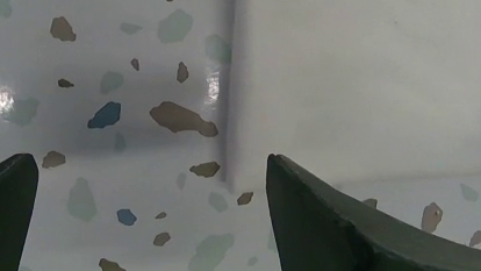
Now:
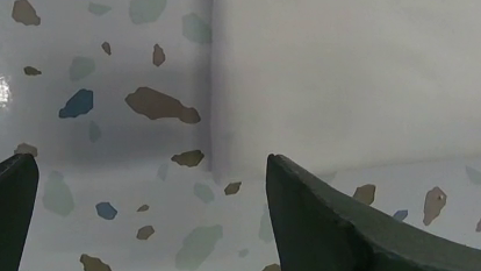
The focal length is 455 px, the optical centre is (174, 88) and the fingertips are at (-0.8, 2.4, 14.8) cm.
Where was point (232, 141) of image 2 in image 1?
[246, 152]
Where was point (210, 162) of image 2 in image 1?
[225, 172]
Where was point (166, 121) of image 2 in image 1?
[186, 134]
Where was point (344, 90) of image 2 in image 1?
[350, 107]
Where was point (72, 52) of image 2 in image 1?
[103, 67]
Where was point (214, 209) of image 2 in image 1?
[226, 218]
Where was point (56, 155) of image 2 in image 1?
[82, 163]
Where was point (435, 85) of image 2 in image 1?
[433, 106]
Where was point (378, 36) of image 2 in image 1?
[382, 59]
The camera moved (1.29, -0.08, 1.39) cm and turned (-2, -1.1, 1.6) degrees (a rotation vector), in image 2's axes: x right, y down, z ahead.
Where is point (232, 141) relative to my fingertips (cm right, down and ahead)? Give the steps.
Same point in image 1: (246, 152)
Lens distortion: small
Corrected for the turn = (246, 152) rotated by (2, 1.1, -1.6) degrees = (256, 134)
Parallax in x = 256 - 232 = 24 px
Pixels from centre = 256 - 174 = 82 px
Depth = (focal length × move right - pixels from centre × move ahead) / parallax = (455 × 1.29 - 82 × 1.39) / 24 = (586.95 - 113.98) / 24 = 472.97 / 24 = 19.7 cm
Right of the camera = (x - centre x) × depth / focal length = (232 - 174) × 19.7 / 455 = 2.5 cm
Down from the camera = (y - centre y) × depth / focal length = (141 - 88) × 19.7 / 455 = 2.3 cm
Offset = (right, down, depth) - fingertips = (2.5, 2.3, 19.7) - (-0.8, 2.4, 14.8) = (3.3, -0.1, 4.9) cm
Between the fingers? no
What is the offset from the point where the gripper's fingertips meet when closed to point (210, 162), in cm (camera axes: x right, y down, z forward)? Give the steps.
Same point in image 1: (225, 172)
Lens distortion: small
Corrected for the turn = (225, 172) rotated by (2, 1.1, -1.6) degrees = (236, 154)
Parallax in x = 236 - 210 = 26 px
Pixels from centre = 236 - 174 = 62 px
Depth = (focal length × move right - pixels from centre × move ahead) / parallax = (455 × 1.29 - 62 × 1.39) / 26 = (586.95 - 86.18) / 26 = 500.77 / 26 = 19.3 cm
Right of the camera = (x - centre x) × depth / focal length = (210 - 174) × 19.3 / 455 = 1.5 cm
Down from the camera = (y - centre y) × depth / focal length = (162 - 88) × 19.3 / 455 = 3.1 cm
Offset = (right, down, depth) - fingertips = (1.5, 3.1, 19.3) - (-0.8, 2.4, 14.8) = (2.3, 0.7, 4.5) cm
Between the fingers? no
